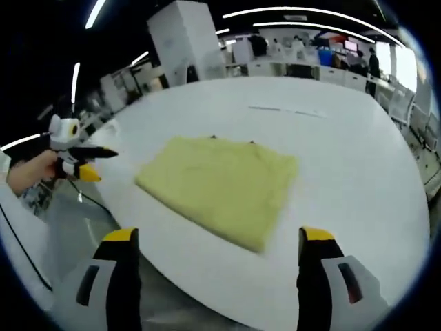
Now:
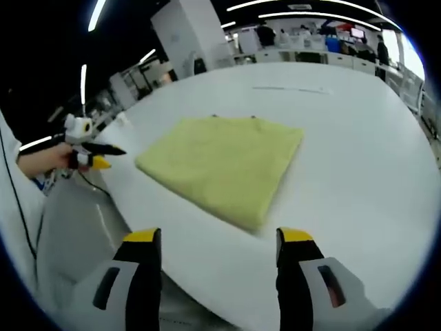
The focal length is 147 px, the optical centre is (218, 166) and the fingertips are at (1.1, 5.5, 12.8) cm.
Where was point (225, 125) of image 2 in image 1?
[225, 149]
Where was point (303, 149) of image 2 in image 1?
[299, 178]
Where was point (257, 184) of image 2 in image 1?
[260, 212]
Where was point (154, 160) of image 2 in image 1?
[153, 178]
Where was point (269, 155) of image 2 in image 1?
[268, 184]
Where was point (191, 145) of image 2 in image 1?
[190, 166]
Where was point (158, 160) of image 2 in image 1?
[159, 180]
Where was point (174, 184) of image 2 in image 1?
[176, 204]
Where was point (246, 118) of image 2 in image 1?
[245, 143]
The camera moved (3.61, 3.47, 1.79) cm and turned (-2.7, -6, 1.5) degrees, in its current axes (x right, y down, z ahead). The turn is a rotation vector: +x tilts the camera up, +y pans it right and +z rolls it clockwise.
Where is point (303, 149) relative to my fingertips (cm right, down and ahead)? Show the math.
In image 1: (299, 178)
Lens distortion: too large to triangulate
Estimated depth ~ 21.6 cm
Right of the camera ~ 14.4 cm
Down from the camera ~ -2.7 cm
Offset = (right, down, depth) - fingertips = (14.4, -2.7, 21.6) - (1.1, 5.5, 12.8) = (13.3, -8.2, 8.8) cm
If I closed now, would that point be between the fingertips? no
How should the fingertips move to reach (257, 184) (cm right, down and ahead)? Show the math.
In image 1: (260, 212)
Lens distortion: too large to triangulate
Estimated depth ~ 18.3 cm
Right of the camera ~ 5.0 cm
Down from the camera ~ 2.3 cm
Offset = (right, down, depth) - fingertips = (5.0, 2.3, 18.3) - (1.1, 5.5, 12.8) = (3.9, -3.2, 5.5) cm
If I closed now, would that point be between the fingertips? no
